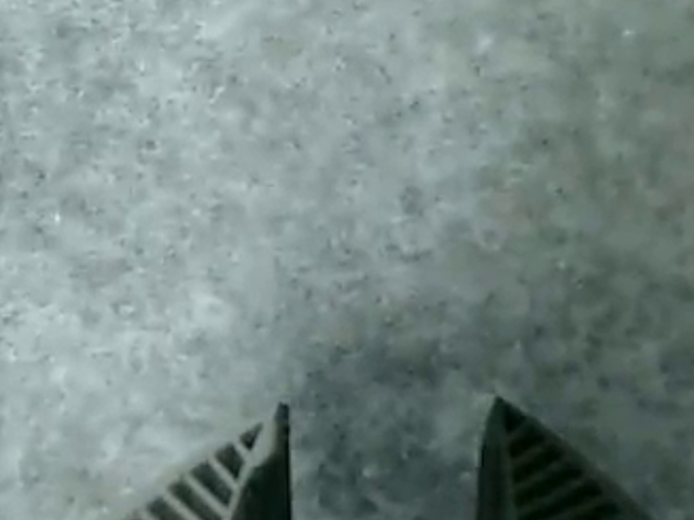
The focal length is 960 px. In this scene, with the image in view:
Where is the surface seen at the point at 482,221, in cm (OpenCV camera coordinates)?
(2.0, -0.6, 14.2)

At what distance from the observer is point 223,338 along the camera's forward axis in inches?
5.54

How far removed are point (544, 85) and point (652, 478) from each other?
60 millimetres

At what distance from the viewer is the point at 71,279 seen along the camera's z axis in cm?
14.3

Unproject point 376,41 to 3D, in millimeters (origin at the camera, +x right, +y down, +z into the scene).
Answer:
(5, -33, 146)

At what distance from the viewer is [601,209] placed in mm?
141

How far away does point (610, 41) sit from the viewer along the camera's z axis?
0.476 feet

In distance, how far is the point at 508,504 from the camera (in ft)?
0.335

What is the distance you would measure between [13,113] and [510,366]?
84 millimetres

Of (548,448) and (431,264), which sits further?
(431,264)

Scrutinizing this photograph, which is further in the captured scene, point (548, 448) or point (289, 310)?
point (289, 310)

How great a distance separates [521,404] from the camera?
138 mm

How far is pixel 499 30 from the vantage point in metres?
0.146

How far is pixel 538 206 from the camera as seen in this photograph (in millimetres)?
142

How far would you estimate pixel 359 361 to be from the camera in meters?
0.140

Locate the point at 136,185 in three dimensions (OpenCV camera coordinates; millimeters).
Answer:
(-32, -11, 145)

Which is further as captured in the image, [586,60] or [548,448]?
[586,60]

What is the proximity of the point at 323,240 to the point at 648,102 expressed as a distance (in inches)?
2.09

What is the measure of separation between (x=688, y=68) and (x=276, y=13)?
0.206 feet

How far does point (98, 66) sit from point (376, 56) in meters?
0.042
